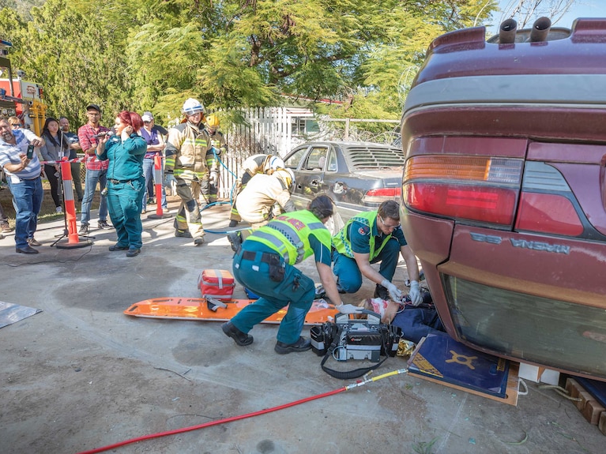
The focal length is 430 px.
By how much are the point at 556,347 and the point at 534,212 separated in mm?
665

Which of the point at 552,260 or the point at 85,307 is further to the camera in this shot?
the point at 85,307

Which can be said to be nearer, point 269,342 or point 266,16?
point 269,342

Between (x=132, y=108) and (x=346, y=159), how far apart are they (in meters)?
10.6

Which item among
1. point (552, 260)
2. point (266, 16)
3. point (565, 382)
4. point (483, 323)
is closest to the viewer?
point (552, 260)

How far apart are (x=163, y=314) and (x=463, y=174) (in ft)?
9.03

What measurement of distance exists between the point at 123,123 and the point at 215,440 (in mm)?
4262

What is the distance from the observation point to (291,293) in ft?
9.57

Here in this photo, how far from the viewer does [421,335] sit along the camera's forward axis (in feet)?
10.5

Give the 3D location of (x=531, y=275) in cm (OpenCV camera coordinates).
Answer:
(82, 18, 153)

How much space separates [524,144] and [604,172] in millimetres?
268

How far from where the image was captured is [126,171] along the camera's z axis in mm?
5274

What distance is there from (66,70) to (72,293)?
12680mm

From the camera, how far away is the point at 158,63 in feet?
32.0

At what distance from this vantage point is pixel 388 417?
92.0 inches

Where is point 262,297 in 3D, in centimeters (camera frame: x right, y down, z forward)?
(-29, 51, 311)

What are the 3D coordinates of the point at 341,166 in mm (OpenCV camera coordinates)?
(561, -868, 6190)

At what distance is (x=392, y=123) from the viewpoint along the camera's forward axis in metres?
9.93

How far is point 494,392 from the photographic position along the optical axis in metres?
2.39

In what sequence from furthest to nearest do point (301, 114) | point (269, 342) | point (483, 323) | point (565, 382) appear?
point (301, 114) > point (269, 342) > point (565, 382) > point (483, 323)

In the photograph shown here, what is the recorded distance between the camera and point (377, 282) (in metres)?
3.68

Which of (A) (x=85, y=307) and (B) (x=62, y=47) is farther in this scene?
(B) (x=62, y=47)

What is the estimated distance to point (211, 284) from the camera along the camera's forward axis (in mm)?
3788
